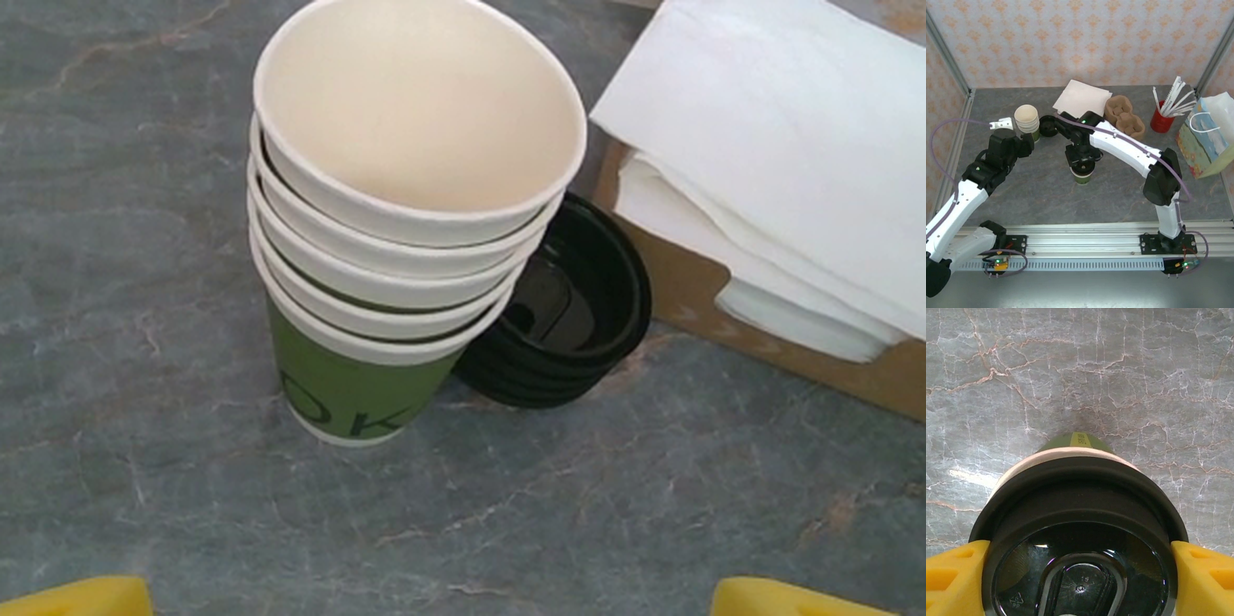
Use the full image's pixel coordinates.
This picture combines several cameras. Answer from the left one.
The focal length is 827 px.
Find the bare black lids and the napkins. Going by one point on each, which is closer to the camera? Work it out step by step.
Bare black lids: at (566, 311), depth ≈ 35.9 cm
Napkins: at (828, 164), depth ≈ 40.4 cm
Comparison: 35.9 < 40.4
Closer: bare black lids
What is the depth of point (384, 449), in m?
0.35
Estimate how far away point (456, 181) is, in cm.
27.8
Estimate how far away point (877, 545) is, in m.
0.36
